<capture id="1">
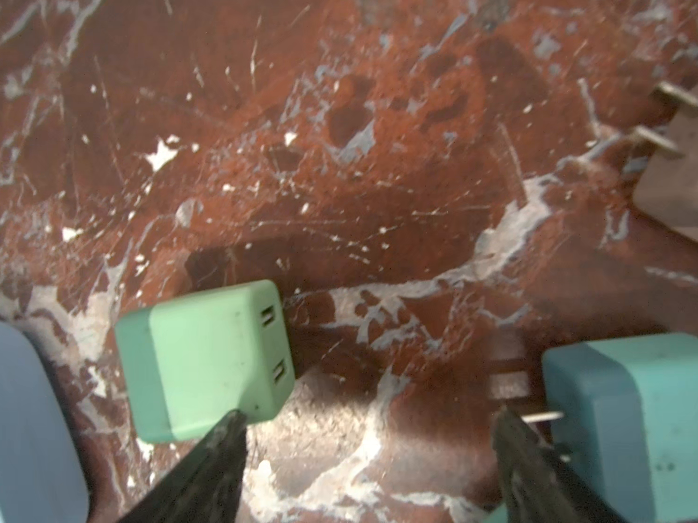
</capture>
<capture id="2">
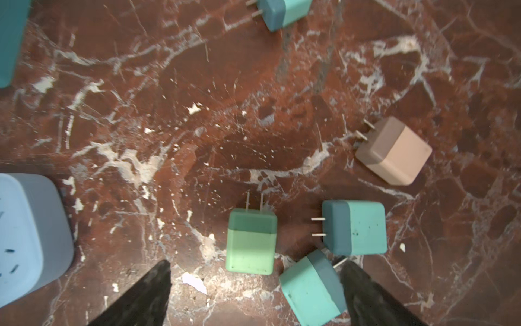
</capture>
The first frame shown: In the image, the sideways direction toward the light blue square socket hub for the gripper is right.
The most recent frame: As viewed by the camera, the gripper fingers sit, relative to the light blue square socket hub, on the left.
